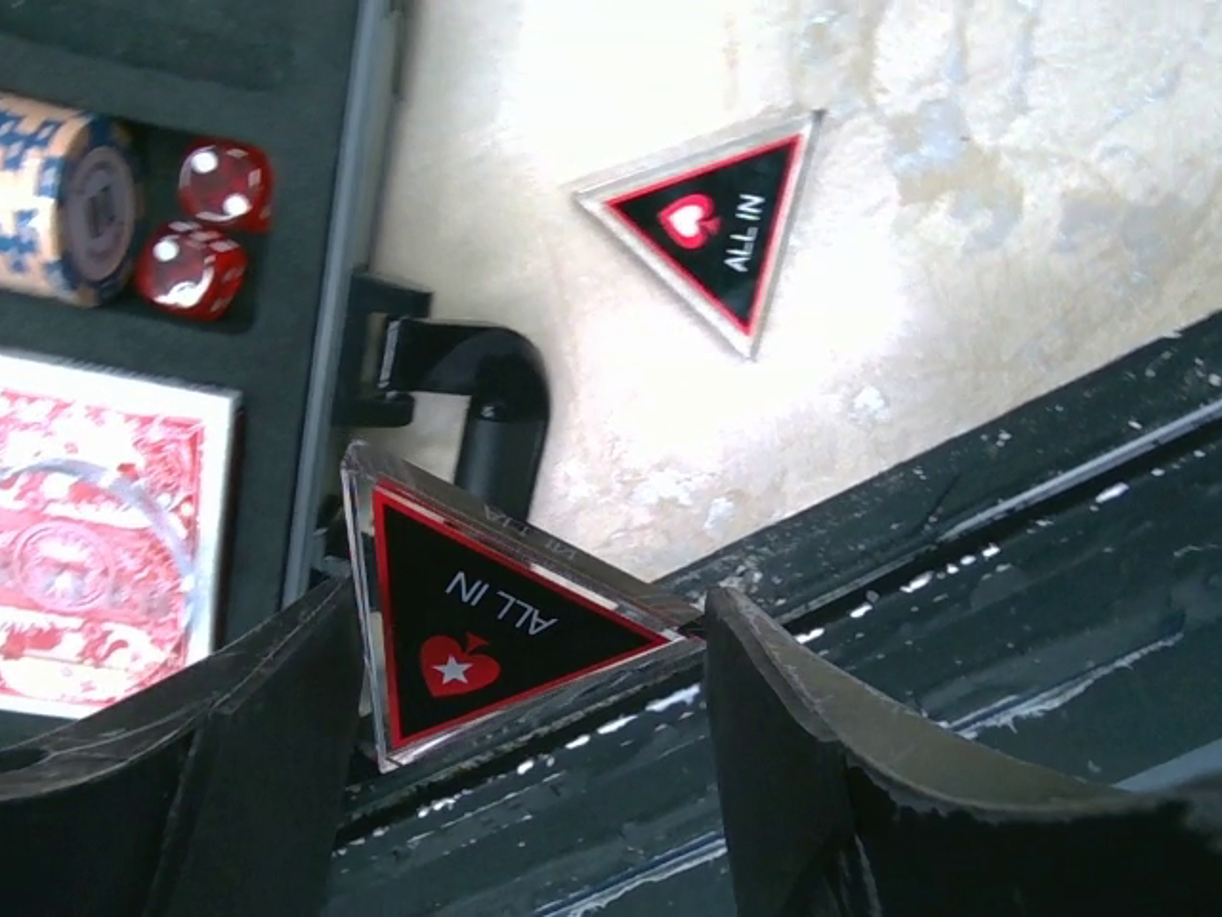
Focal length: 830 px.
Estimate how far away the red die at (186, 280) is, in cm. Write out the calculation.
Actual size ≈ 2.1 cm
Endpoints: (174, 314), (206, 228)
Apparent size = √((206 − 174)² + (314 − 228)²) = 92 px
Depth = focal length × actual size / apparent size = 830 × 2.1 / 92 = 18.9 cm
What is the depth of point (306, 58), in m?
0.169
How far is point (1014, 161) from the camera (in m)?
0.236
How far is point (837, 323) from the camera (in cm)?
24.8
